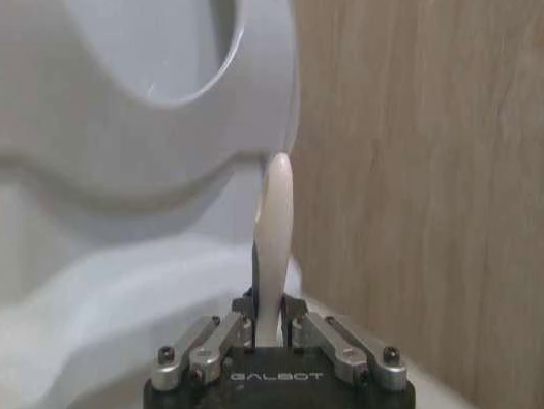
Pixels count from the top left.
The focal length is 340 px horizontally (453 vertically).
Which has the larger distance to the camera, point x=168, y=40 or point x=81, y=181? Point x=168, y=40
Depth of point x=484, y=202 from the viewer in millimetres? 534 mm
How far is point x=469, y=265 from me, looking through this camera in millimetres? 551 mm
